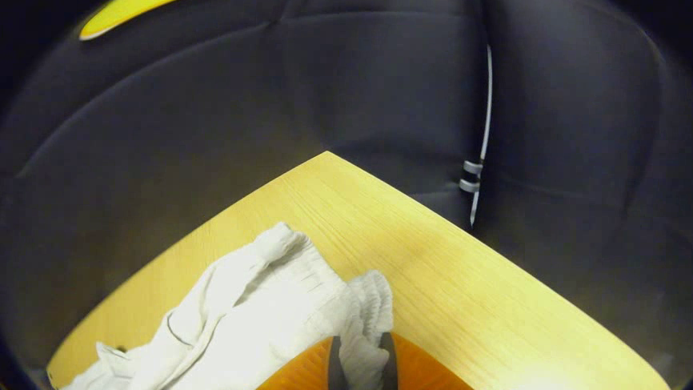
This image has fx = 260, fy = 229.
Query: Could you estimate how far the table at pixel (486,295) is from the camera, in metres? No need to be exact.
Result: approximately 0.14 metres
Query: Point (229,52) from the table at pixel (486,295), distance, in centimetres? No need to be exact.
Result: approximately 34 centimetres
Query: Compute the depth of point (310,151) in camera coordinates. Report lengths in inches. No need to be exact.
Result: approximately 15 inches
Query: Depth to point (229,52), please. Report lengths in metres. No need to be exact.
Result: approximately 0.21 metres
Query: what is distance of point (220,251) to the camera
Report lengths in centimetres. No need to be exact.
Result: approximately 25 centimetres
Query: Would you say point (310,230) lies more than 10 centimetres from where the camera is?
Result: yes
